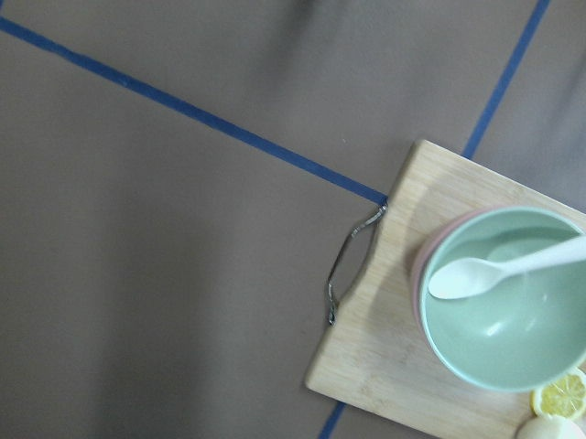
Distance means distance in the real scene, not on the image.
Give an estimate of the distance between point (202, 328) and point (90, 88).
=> 22.0 centimetres.
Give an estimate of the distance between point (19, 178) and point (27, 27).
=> 12.0 centimetres.
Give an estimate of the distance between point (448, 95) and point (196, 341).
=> 30.4 centimetres.
